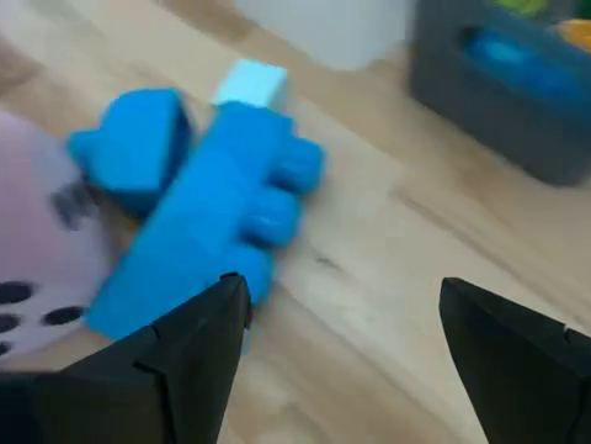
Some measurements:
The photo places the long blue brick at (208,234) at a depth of 17.9 cm.
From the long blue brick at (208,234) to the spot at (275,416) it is 8.4 cm.
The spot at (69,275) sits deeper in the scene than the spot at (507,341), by 8.1 cm.
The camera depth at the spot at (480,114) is 21.4 cm.
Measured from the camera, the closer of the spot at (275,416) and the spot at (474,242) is the spot at (275,416).
